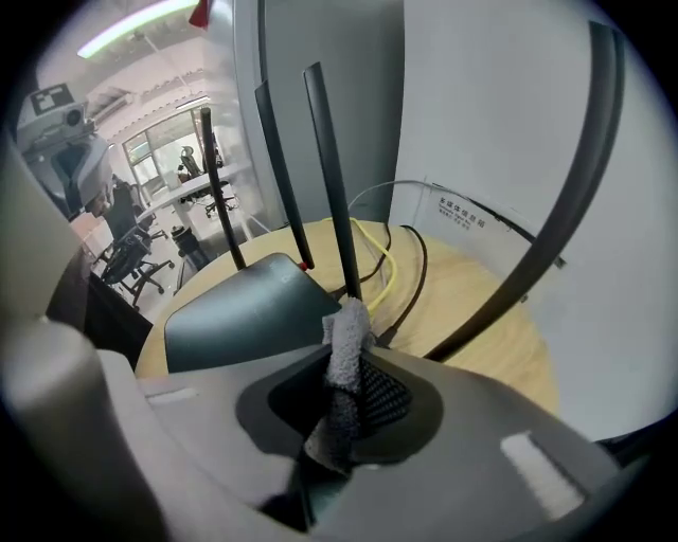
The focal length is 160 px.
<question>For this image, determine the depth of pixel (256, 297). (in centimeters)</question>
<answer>15.0 cm</answer>
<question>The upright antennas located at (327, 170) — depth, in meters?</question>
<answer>0.091 m</answer>
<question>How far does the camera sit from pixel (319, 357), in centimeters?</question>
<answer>8.4 cm</answer>
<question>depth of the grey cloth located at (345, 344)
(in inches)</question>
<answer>3.7 in</answer>
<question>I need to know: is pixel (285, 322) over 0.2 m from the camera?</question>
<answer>Nope</answer>
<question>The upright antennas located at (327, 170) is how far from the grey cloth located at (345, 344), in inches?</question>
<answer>4.3 in</answer>
